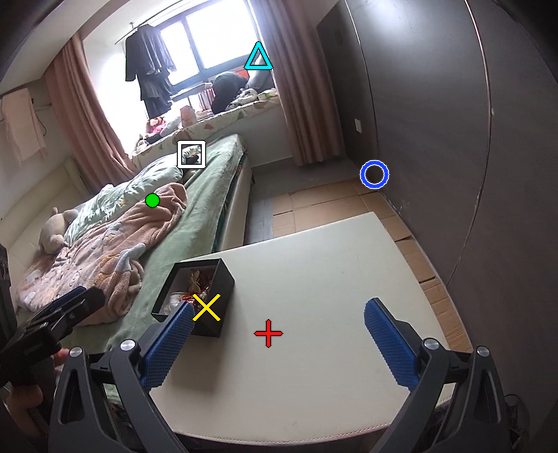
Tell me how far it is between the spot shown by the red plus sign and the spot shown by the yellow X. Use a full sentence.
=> distance from the spot shown by the red plus sign to the spot shown by the yellow X is roughly 95 millimetres
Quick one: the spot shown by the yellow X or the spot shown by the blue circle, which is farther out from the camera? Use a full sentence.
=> Depth comparison of the spot shown by the blue circle and the spot shown by the yellow X: the farther is the spot shown by the blue circle.
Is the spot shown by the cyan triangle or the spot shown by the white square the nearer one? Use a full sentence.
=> Between the spot shown by the cyan triangle and the spot shown by the white square, the one more in the foreground is the spot shown by the white square.
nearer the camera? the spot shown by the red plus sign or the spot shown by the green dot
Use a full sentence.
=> Of the spot shown by the red plus sign and the spot shown by the green dot, the one in front from the camera's view is the spot shown by the red plus sign.
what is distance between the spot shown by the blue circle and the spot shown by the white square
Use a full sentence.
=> The segment joining the spot shown by the blue circle and the spot shown by the white square has a length of 1113 millimetres.
